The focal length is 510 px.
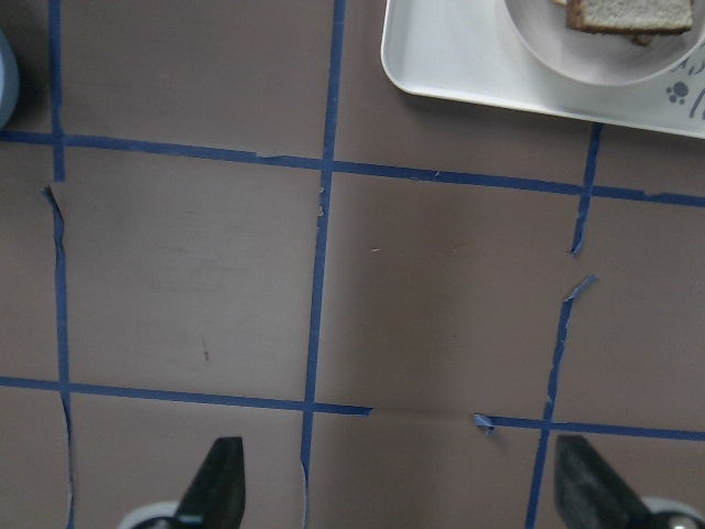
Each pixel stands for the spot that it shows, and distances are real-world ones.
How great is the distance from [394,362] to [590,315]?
0.19 meters

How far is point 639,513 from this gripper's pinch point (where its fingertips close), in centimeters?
7.1

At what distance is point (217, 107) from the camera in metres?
0.48

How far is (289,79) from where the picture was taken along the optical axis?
47.5 centimetres

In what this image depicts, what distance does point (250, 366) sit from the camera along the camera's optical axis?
51.2 centimetres

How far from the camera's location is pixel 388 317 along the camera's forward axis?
50.1cm

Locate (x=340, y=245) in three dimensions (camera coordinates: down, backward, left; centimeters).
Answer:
(-2.1, -49.4, 1.4)

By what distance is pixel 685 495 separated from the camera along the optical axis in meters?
0.52

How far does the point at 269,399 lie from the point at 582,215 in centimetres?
35.2

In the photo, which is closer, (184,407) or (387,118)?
(387,118)

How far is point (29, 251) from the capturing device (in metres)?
0.50

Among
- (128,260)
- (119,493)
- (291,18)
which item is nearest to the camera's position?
(291,18)

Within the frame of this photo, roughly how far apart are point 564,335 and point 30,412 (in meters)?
0.55

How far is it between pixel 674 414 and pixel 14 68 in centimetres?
69.8

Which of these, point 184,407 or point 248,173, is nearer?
point 248,173

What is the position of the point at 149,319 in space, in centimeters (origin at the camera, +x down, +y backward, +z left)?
(5.2, -50.8, 20.5)

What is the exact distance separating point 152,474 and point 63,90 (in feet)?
1.28

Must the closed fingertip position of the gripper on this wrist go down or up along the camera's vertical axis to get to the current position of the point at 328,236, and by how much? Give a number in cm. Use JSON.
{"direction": "up", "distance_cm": 8.7}

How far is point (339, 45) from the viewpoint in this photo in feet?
1.54

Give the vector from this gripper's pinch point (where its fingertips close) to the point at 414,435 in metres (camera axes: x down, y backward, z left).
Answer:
(0.114, -0.356, -0.047)

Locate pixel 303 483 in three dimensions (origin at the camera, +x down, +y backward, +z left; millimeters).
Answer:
(223, -526, 53)

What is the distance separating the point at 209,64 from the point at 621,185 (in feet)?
1.31

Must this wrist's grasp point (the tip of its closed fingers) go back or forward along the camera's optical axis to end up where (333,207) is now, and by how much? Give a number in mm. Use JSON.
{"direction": "forward", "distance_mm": 329}

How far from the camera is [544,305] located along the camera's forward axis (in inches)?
19.36

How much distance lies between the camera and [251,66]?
0.47 m

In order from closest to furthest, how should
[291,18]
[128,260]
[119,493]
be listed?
1. [291,18]
2. [128,260]
3. [119,493]

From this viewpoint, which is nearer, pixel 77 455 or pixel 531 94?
pixel 531 94
